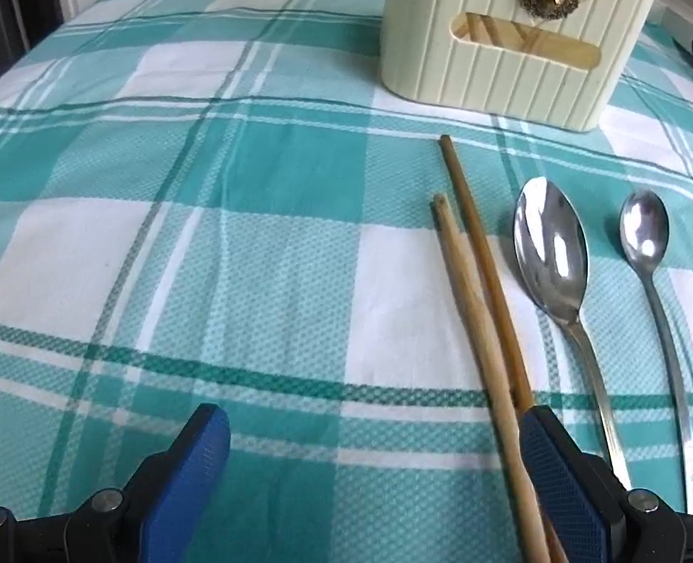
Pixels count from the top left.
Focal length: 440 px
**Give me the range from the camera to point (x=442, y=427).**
about 138 millimeters

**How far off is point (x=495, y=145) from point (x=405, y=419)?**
about 172 millimeters

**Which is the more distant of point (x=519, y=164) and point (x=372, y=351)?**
point (x=519, y=164)

